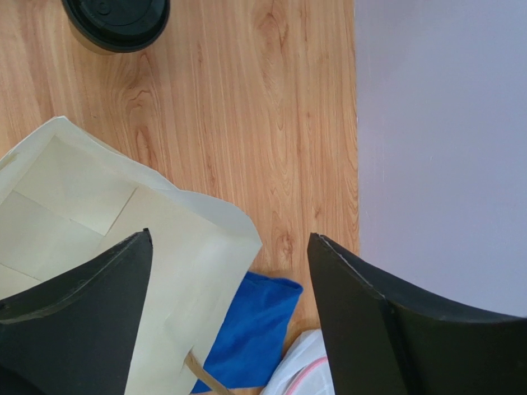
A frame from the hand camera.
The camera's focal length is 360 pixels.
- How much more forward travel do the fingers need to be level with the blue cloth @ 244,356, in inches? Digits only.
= 2.7
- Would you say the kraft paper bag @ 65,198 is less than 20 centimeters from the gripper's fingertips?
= no
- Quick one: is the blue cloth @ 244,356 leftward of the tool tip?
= no
